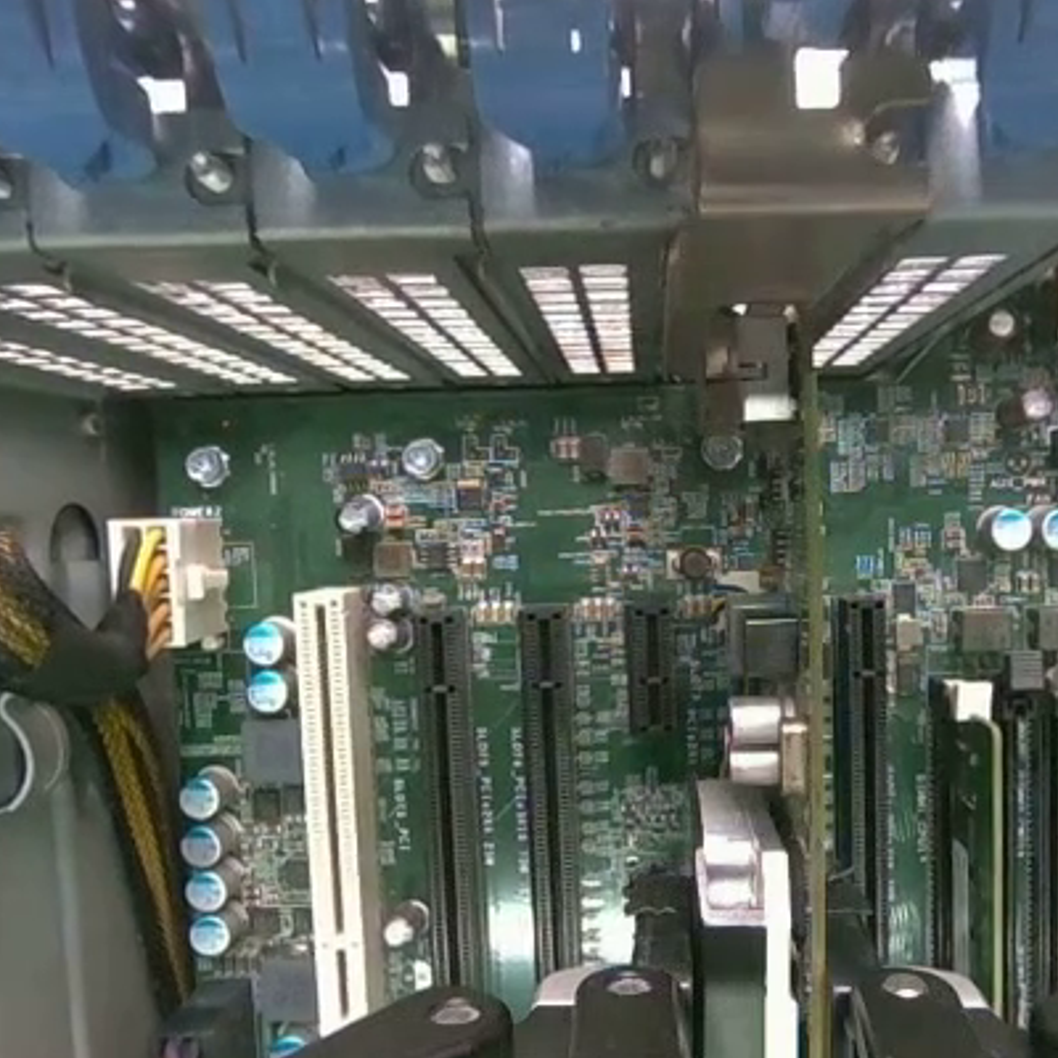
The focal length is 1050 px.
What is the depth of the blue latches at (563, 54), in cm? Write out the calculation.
Real size: about 1.2 cm
Endpoints: (473, 61), (618, 51)
Size in the image = sqrt((618 - 473)^2 + (61 - 51)^2) = 145 px
Depth = focal length * real size / size in the image = 1050 * 1.2 / 145 = 8.7 cm
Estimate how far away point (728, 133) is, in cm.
9.3
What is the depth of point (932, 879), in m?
0.212
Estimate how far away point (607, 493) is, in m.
0.205
